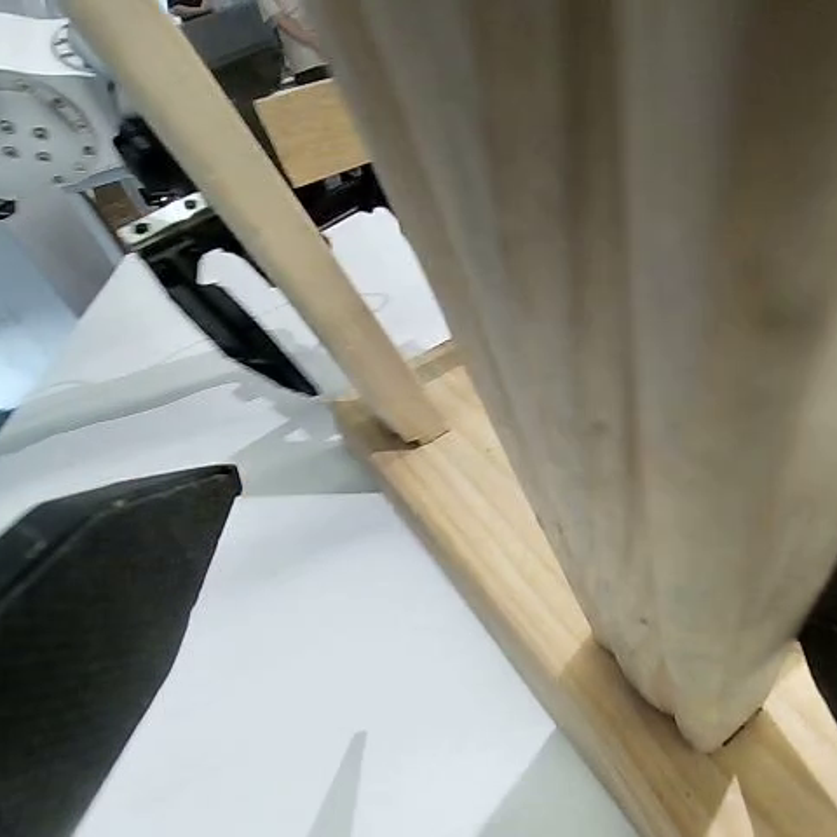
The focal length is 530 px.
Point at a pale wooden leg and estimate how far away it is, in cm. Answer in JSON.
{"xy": [218, 138], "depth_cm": 14.9}
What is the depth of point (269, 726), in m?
0.156
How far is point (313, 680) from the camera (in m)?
0.165
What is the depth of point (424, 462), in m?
0.217
